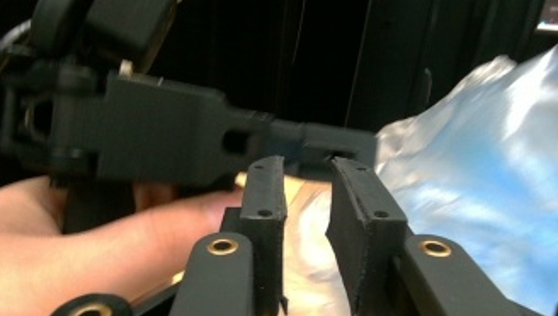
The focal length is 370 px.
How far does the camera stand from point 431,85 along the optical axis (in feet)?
4.845

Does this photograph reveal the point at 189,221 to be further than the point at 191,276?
Yes

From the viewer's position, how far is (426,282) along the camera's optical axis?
7.3 centimetres

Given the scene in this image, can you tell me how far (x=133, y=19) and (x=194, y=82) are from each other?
1342 millimetres

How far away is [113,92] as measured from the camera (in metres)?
0.081

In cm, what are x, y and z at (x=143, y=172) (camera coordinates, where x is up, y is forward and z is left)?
(-0.3, 8.6, 3.2)

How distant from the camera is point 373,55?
148.7 cm

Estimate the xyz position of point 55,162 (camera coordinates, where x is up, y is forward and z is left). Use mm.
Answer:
(-1, 79, 48)

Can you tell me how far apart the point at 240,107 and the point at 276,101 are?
0.151 metres

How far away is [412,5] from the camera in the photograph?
1.394 meters

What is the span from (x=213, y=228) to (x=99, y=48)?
0.057m

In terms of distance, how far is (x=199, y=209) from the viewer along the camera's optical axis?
0.346 ft

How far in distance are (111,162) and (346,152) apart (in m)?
0.087

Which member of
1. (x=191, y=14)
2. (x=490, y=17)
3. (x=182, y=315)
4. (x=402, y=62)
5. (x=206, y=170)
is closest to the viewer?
(x=182, y=315)

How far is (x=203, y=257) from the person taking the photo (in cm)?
7.8

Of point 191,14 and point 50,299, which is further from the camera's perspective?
point 191,14

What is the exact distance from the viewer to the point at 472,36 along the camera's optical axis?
1.843 meters
